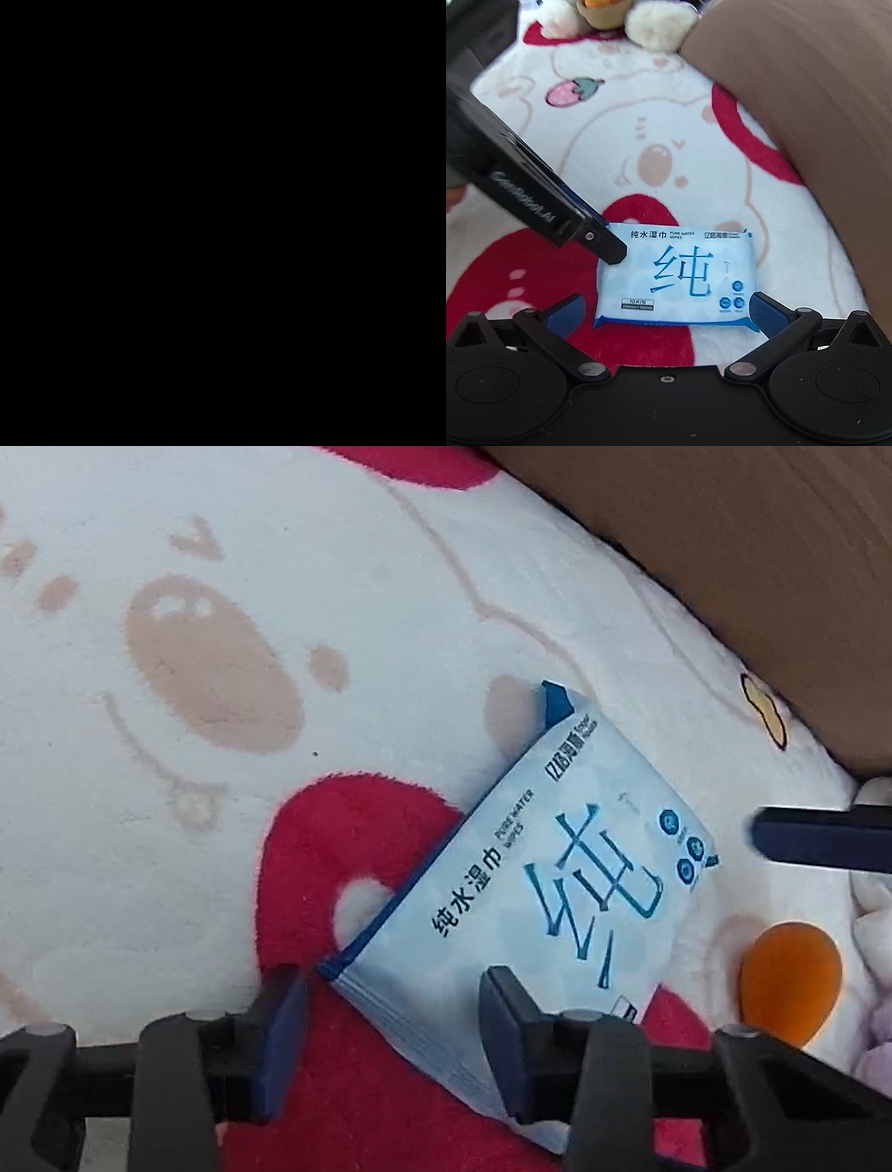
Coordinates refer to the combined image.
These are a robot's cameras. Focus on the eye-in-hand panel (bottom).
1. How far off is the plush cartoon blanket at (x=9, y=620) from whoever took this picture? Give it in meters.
Looks like 0.138 m.
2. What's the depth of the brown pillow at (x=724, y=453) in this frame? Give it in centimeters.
Maybe 24.4 cm.
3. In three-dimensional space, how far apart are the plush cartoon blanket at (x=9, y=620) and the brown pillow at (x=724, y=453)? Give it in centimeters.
About 24.9 cm apart.
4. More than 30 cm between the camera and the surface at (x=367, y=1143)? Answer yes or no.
No
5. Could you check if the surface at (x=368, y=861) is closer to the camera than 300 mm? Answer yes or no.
Yes
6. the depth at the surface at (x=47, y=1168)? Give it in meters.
I'd estimate 0.057 m.
